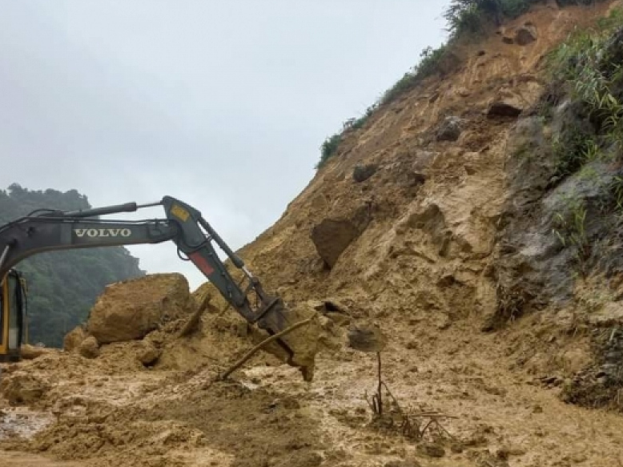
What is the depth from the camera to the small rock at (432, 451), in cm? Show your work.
Opposite edges: (417, 449), (445, 451)
Actual size across the line of sight ≈ 24.8 cm
Size in pixels = √((445 - 417)² + (451 - 449)²) = 28 px
Focal length ≈ 670 px
Distance from the camera = focal length · actual size / size in pixels = 670 · 24.8 / 28 = 593.4 cm
